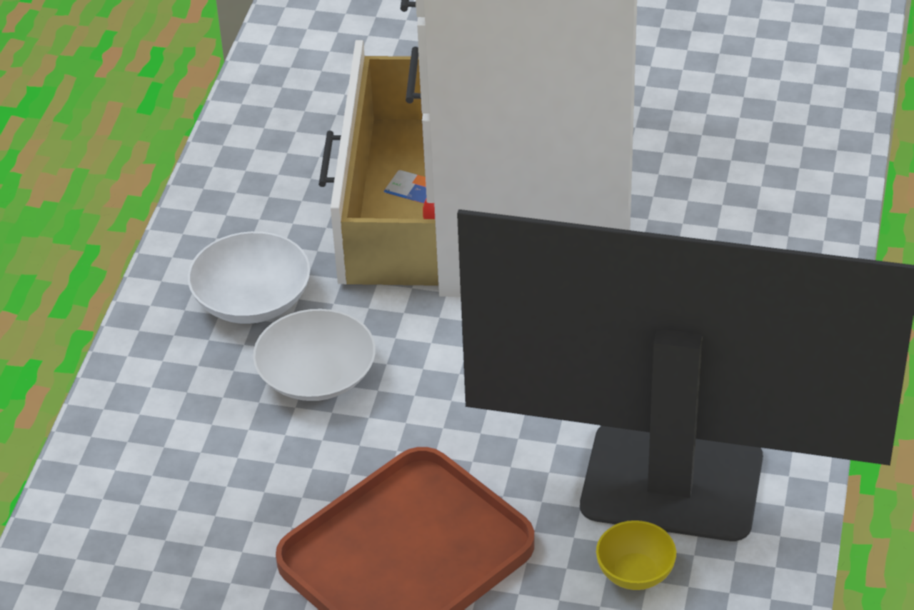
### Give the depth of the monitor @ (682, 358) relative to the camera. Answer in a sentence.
It's 2.64 meters away.

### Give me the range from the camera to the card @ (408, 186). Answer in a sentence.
Its depth is about 3.26 meters.

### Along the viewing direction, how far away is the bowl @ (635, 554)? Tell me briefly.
2.76 meters, roughly.

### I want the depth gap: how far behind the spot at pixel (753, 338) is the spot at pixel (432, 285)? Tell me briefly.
Around 0.48 meters deeper.

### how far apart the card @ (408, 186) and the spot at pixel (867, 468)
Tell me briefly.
1.24 meters or so.

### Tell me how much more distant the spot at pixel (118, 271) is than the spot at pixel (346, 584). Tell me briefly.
About 1.77 meters further away.

